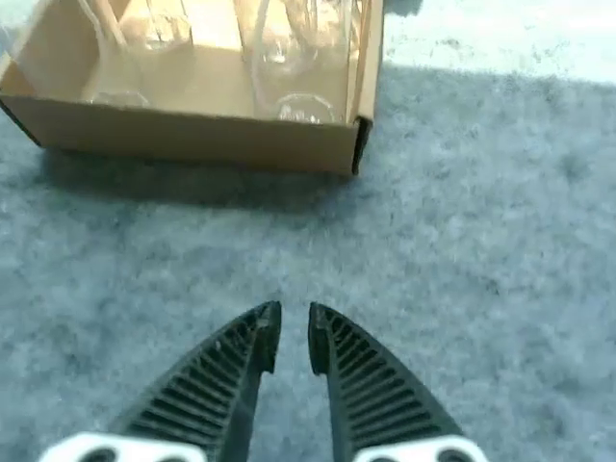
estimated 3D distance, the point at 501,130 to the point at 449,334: 4.2 inches.
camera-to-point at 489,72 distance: 9.0 inches.
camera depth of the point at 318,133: 6.6 inches.
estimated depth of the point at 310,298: 6.7 inches.
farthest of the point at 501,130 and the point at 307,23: The point at 307,23.
